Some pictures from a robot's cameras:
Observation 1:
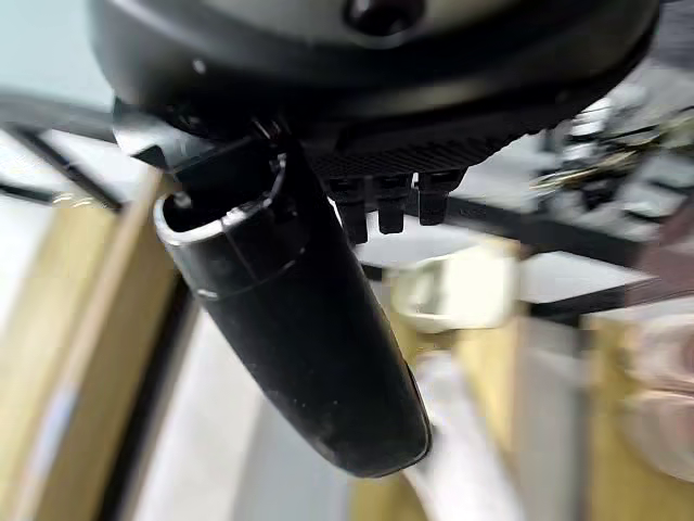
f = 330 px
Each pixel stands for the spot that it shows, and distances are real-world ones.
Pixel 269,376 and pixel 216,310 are 0.8 inches apart.
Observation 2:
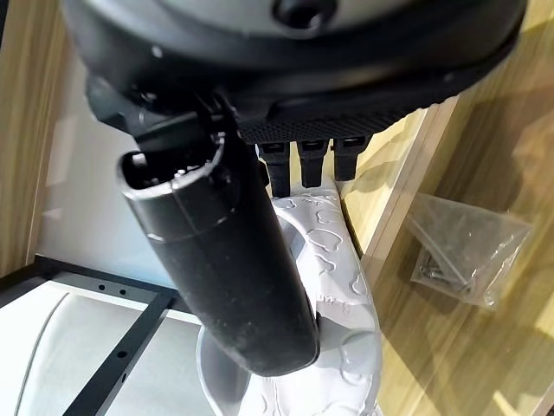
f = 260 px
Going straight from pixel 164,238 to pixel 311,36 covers 2.0 inches.
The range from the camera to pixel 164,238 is 2.5 inches.
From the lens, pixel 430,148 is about 5.4 inches away.
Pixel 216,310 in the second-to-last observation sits 2.5 inches from the camera.
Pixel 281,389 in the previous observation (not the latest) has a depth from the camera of 3.0 inches.
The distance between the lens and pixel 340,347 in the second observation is 4.2 inches.
